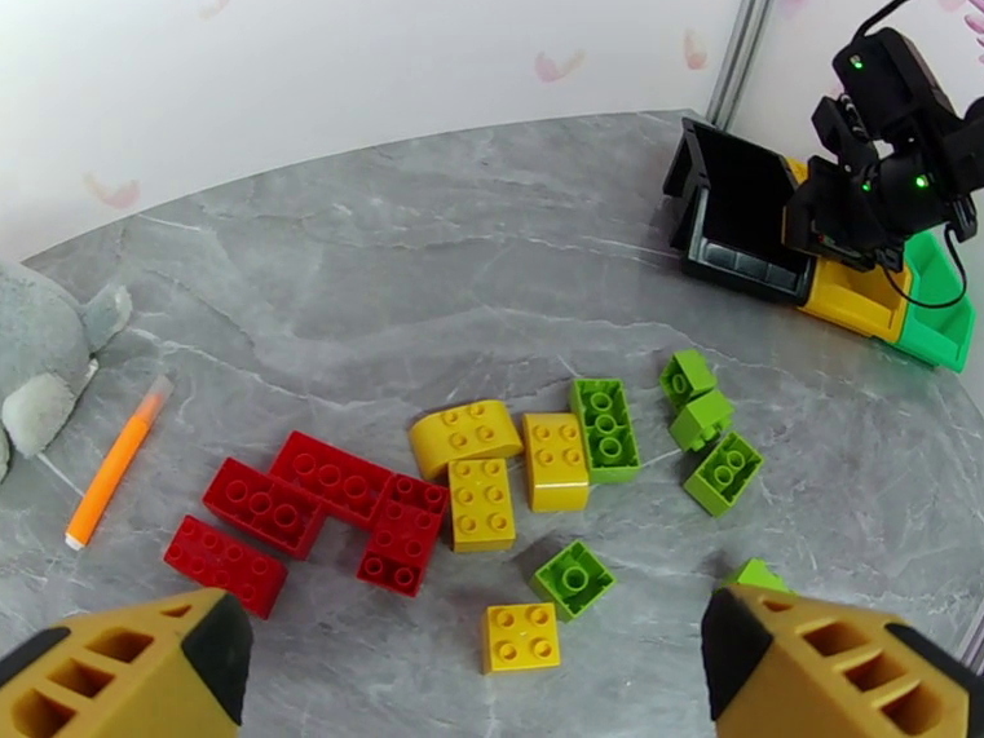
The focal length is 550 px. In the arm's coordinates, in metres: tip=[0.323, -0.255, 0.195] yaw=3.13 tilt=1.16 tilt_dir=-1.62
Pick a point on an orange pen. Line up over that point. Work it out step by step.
Orange pen: at (89, 512)
Where the gripper would land: (443, 688)
Error right in the image ≈ -0.221 m
Error up in the image ≈ 0.066 m
Image right, in the arm's axes = (cos(yaw), sin(yaw)) = (cos(3.13), sin(3.13)) = (-1.000, 0.012)
Image up, in the arm's axes = (-sin(yaw), cos(yaw)) = (-0.012, -1.000)
Move = error right × image right + error up × image up = -0.221 × (-1.000, 0.012) + 0.066 × (-0.012, -1.000) = (0.220, -0.069) m
Target = tip + move = (0.323, -0.255) + (0.220, -0.069) = (0.543, -0.324) m
Length of the move = √(0.220² + (-0.069)²) = 0.231 m
Lined up before moving (within 0.02 m)? 0.231 ≥ 0.02, so no
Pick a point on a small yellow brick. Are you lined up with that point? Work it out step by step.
Small yellow brick: at (481, 499)
Where the gripper would land: (443, 688)
Error right in the image ≈ 0.017 m
Error up in the image ≈ 0.101 m
Image right, in the arm's axes = (cos(yaw), sin(yaw)) = (cos(3.13), sin(3.13)) = (-1.000, 0.012)
Image up, in the arm's axes = (-sin(yaw), cos(yaw)) = (-0.012, -1.000)
Move = error right × image right + error up × image up = 0.017 × (-1.000, 0.012) + 0.101 × (-0.012, -1.000) = (-0.018, -0.101) m
Target = tip + move = (0.323, -0.255) + (-0.018, -0.101) = (0.305, -0.356) m
Length of the move = √((-0.018)² + (-0.101)²) = 0.103 m
Lined up (within 0.02 m)? 0.103 ≥ 0.02, so no
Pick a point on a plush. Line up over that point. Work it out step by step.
Plush: at (39, 337)
Where the gripper would land: (443, 688)
Error right in the image ≈ -0.273 m
Error up in the image ≈ 0.152 m
Image right, in the arm's axes = (cos(yaw), sin(yaw)) = (cos(3.13), sin(3.13)) = (-1.000, 0.012)
Image up, in the arm's axes = (-sin(yaw), cos(yaw)) = (-0.012, -1.000)
Move = error right × image right + error up × image up = -0.273 × (-1.000, 0.012) + 0.152 × (-0.012, -1.000) = (0.271, -0.155) m
Target = tip + move = (0.323, -0.255) + (0.271, -0.155) = (0.594, -0.410) m
Length of the move = √(0.271² + (-0.155)²) = 0.312 m
Lined up before moving (within 0.02 m)? 0.312 ≥ 0.02, so no
